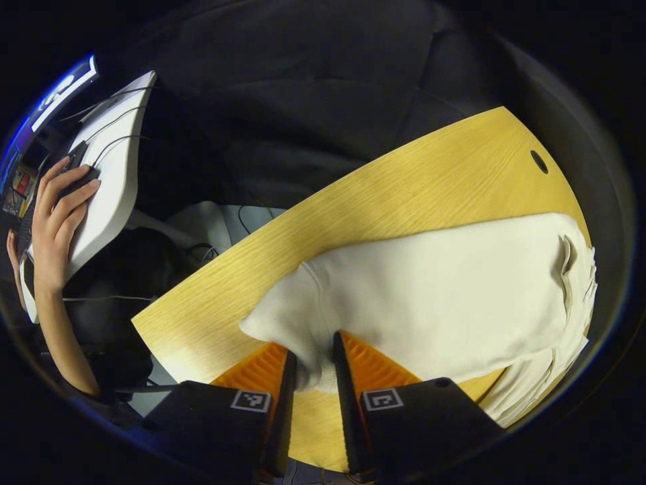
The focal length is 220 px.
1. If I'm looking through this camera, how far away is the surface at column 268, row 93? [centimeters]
47 cm, roughly.
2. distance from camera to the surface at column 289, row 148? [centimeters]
About 77 cm from the camera.
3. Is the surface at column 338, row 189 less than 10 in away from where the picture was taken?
Yes
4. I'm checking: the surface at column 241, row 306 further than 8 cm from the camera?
Yes
